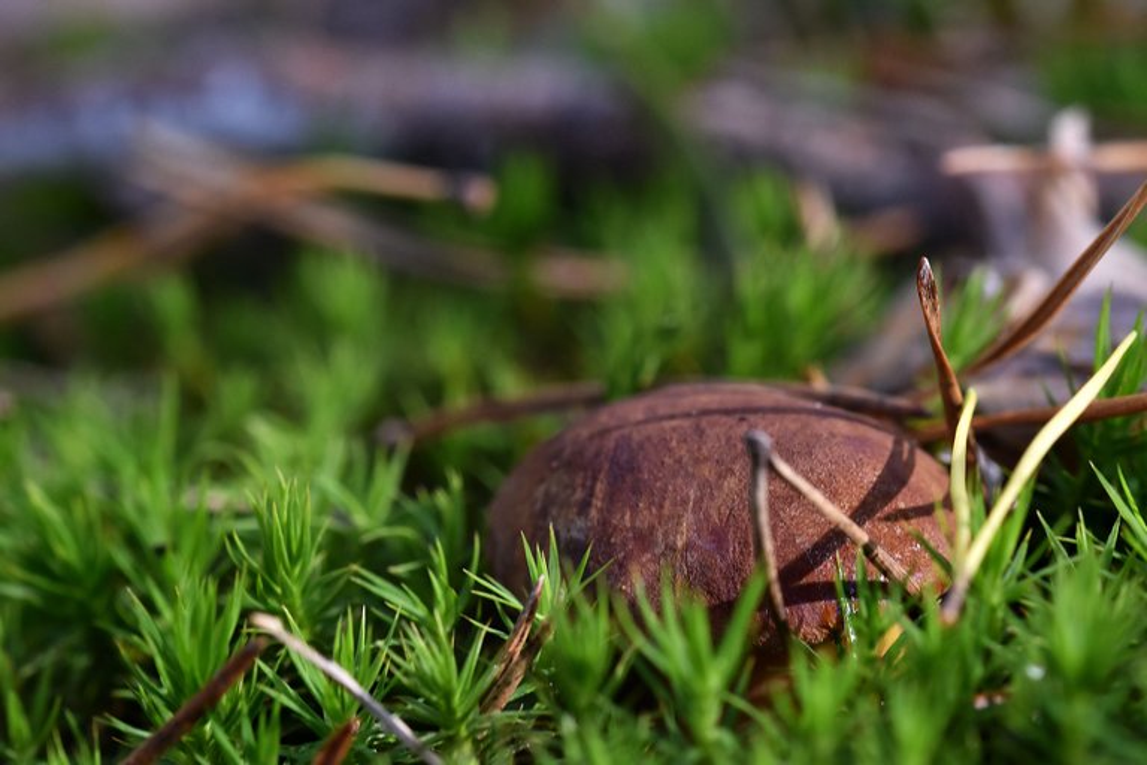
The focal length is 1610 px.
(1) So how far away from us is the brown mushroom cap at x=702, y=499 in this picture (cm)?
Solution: 16.0 centimeters
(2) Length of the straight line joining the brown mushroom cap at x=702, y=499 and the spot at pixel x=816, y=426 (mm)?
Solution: 16 millimeters
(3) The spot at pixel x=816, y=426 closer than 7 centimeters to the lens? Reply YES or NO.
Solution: NO
